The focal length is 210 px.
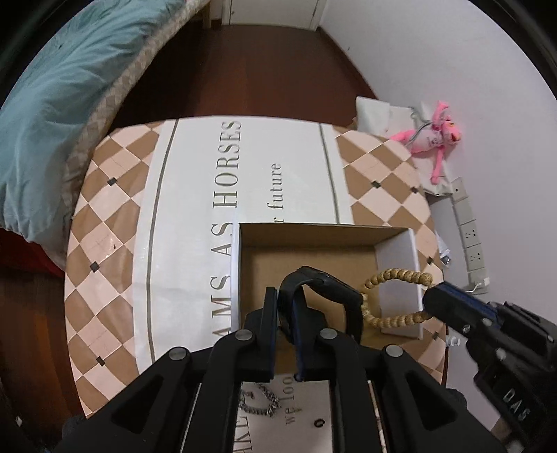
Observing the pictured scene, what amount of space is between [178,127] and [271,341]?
31.2 centimetres

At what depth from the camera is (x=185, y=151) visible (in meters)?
0.252

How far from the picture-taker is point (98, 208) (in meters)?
0.208

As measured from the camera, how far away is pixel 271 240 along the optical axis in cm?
21.5

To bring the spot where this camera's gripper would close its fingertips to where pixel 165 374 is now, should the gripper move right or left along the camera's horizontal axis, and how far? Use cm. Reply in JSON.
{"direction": "left", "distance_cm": 3.9}

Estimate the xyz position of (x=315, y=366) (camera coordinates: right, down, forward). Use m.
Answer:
(0.013, 0.046, 0.066)

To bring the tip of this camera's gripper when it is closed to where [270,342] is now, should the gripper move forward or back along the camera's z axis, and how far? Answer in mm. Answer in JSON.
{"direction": "back", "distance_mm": 54}

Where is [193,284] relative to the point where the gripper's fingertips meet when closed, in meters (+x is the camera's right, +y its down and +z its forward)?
(-0.092, 0.015, 0.079)

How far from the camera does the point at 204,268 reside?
0.217 m

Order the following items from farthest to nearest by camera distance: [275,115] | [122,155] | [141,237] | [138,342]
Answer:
[275,115]
[122,155]
[141,237]
[138,342]

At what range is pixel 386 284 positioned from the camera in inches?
9.02

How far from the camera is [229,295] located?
0.213 m

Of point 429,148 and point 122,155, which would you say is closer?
point 122,155

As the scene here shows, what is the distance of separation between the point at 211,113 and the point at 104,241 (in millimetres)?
852

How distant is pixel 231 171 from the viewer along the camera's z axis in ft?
0.833

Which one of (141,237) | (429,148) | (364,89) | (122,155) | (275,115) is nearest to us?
(141,237)

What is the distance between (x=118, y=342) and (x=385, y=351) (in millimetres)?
261

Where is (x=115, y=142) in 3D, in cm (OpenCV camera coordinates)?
(-25.9, -14.8, 23.7)

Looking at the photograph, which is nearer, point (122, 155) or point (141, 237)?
point (141, 237)

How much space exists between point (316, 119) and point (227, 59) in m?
0.765

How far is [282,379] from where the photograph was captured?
196 mm

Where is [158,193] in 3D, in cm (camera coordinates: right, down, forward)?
(-15.1, -5.3, 22.9)

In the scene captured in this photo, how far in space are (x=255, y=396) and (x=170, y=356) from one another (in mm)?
178

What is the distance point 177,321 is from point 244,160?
0.209 m

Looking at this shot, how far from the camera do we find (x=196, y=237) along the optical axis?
0.735 feet

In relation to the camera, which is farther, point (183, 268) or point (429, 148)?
point (429, 148)

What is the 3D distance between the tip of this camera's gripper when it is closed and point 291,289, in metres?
0.020
